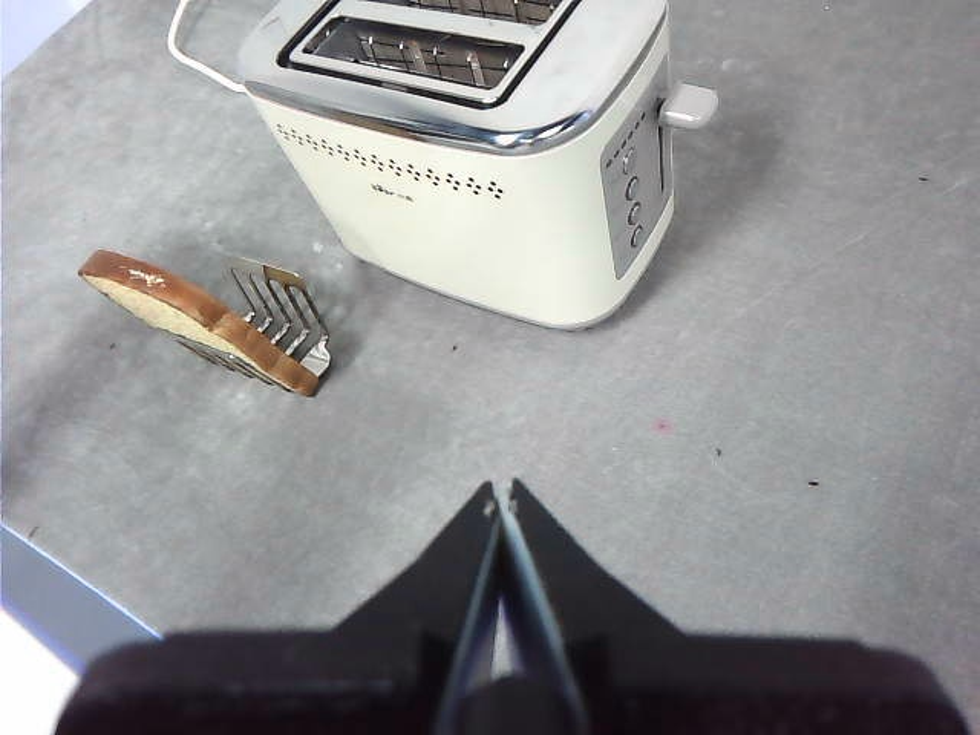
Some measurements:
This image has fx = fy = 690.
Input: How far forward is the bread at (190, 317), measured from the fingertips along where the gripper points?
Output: Approximately 0.259 m.
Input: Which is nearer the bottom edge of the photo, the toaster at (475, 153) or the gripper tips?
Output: The gripper tips.
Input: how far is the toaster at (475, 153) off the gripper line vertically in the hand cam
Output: Up 0.046 m.
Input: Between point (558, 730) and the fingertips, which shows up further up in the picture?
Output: The fingertips.
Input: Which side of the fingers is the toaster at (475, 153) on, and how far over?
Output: Left 0.014 m.
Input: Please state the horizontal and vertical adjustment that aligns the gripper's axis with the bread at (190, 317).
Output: Left 0.171 m, then down 0.041 m.
